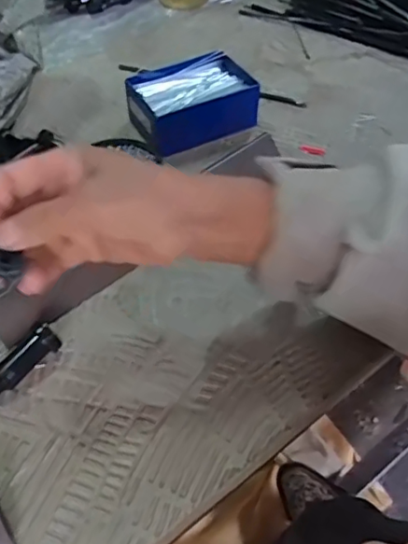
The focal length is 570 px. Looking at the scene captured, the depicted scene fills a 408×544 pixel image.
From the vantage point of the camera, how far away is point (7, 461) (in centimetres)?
34.6

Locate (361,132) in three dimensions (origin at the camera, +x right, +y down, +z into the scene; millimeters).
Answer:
(149, -133, 551)

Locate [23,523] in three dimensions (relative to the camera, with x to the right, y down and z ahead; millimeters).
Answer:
(-100, 139, 322)

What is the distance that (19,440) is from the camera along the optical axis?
354 mm

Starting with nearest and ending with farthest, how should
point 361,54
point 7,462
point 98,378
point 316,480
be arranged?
1. point 7,462
2. point 98,378
3. point 361,54
4. point 316,480

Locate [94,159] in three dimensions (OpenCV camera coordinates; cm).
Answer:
(-5.9, -6.0, 30.0)

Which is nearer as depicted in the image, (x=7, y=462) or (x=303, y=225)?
(x=303, y=225)

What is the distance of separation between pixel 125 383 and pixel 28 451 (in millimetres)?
72

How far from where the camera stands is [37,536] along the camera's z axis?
1.042 ft

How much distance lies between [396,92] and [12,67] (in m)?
0.385

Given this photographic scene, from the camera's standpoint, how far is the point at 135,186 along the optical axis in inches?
11.49

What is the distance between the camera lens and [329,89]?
60.1 cm

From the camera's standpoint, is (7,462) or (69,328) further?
(69,328)

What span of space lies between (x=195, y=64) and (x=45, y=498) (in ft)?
1.372

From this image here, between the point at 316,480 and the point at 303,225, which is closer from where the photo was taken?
the point at 303,225

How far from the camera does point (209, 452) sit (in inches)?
13.83

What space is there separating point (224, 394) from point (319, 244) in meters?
0.122

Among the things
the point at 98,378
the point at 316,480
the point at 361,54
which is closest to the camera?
the point at 98,378

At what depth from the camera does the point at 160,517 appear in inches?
12.83

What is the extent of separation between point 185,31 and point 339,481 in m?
0.741

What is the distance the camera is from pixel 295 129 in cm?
55.5

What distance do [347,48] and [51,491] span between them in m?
0.568

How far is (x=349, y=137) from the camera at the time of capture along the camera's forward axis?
546 mm
